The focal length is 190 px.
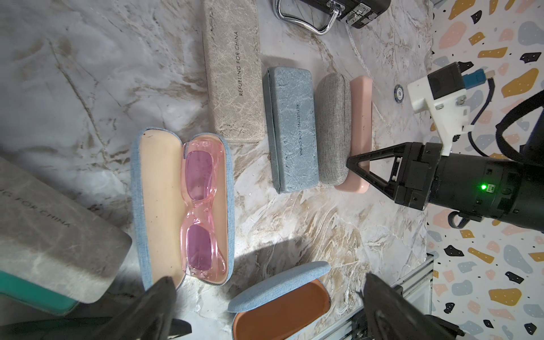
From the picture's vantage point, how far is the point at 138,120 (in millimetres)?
203

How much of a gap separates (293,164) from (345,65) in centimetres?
22.8

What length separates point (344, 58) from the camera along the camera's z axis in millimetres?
353

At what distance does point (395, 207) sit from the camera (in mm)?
474

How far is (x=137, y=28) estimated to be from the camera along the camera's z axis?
0.652 ft

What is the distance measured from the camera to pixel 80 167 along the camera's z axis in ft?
0.594

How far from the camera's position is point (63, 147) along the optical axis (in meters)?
0.175

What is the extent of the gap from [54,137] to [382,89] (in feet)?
1.728

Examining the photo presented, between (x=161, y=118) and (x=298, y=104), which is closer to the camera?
(x=161, y=118)

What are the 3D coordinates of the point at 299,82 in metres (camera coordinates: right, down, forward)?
(0.042, -0.121, 0.261)

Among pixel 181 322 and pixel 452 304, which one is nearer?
pixel 181 322

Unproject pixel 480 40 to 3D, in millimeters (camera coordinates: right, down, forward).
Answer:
(542, -326, 490)

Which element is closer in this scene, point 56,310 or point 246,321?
point 56,310

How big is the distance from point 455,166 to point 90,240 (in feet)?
1.093

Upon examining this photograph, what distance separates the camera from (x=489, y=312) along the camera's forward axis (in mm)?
509

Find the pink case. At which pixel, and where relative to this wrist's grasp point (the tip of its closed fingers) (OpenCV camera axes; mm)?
[361,118], offset (143, -134, 198)

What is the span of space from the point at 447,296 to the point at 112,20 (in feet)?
3.064

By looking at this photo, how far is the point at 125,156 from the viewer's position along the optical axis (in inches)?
7.82
